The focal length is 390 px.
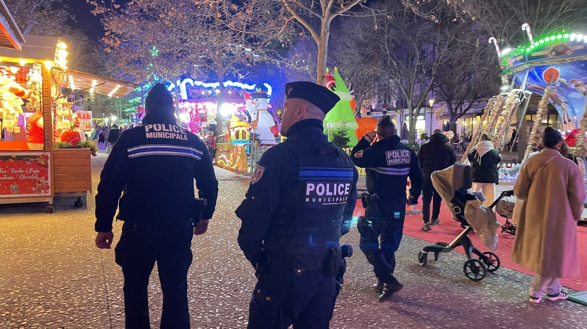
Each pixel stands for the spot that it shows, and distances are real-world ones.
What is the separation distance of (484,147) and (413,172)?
3.97 m

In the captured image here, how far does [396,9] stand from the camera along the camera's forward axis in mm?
24188

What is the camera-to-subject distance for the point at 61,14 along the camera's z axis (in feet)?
78.1

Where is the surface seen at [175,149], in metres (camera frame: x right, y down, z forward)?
(-0.78, -0.10, 2.59)

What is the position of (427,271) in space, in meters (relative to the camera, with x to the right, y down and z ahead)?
(1.67, 1.34, 4.89)

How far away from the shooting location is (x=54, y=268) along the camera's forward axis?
185 inches

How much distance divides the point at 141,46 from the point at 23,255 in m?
19.8

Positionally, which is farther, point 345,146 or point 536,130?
point 345,146

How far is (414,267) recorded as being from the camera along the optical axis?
5.05 meters

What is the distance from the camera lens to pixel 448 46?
23875mm

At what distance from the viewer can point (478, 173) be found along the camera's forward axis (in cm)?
775

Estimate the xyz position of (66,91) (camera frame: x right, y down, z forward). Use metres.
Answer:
(-8.53, -2.74, 14.74)

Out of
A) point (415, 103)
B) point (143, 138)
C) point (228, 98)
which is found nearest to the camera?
point (143, 138)

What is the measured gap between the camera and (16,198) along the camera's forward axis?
796 centimetres

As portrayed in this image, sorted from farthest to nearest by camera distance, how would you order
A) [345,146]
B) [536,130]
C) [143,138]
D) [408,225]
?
[345,146]
[536,130]
[408,225]
[143,138]

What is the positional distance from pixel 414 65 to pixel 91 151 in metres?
23.4

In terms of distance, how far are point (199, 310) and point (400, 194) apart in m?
2.32

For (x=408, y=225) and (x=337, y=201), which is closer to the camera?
(x=337, y=201)

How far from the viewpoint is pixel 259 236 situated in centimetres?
200

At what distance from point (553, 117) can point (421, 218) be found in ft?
103

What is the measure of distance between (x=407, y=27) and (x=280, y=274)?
83.4 feet

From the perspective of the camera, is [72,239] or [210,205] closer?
[210,205]

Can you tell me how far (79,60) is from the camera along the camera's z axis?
31234 millimetres
